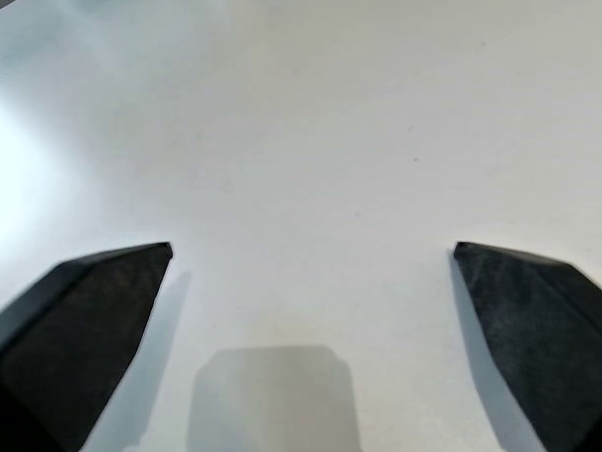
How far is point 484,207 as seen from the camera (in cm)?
10.9

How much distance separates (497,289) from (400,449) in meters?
0.05

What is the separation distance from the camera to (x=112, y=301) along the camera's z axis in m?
0.07

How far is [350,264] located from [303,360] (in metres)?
0.04

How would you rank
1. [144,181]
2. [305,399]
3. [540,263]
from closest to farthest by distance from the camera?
[540,263] < [305,399] < [144,181]

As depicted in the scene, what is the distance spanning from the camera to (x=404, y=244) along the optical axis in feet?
0.35

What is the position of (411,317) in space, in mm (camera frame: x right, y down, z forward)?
(35, 29, 93)

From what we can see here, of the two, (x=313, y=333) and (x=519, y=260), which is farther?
(x=313, y=333)

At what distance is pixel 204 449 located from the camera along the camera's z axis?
0.273 feet

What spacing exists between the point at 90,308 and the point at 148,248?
0.03 metres

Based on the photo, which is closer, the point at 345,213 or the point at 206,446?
the point at 206,446

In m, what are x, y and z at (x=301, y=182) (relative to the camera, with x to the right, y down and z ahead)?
(0.000, -0.020, 0.136)

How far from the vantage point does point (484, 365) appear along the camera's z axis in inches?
3.19

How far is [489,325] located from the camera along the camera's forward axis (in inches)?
3.22

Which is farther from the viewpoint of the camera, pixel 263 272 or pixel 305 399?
pixel 263 272

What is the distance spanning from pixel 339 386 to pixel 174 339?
0.06 m

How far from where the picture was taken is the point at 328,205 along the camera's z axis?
125 millimetres

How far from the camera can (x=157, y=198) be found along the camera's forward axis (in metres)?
0.15

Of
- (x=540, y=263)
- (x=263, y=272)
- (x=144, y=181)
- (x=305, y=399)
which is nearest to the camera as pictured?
(x=540, y=263)

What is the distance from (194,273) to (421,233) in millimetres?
89

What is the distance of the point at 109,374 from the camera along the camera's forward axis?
2.72 inches

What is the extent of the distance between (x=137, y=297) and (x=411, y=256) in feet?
0.29

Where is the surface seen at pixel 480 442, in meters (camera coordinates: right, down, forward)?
(0.045, 0.054, 0.071)
